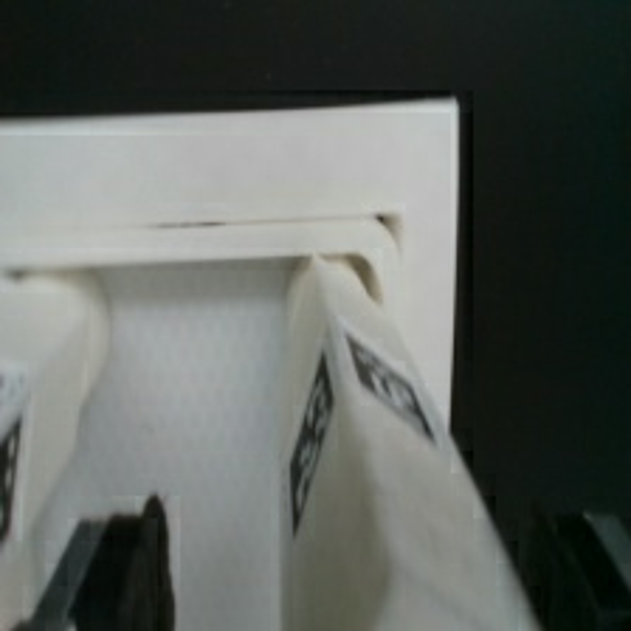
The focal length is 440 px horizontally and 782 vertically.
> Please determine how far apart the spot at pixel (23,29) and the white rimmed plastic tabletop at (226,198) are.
86mm
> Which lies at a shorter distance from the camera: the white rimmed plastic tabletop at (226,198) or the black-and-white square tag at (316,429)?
The black-and-white square tag
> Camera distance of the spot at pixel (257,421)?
194mm
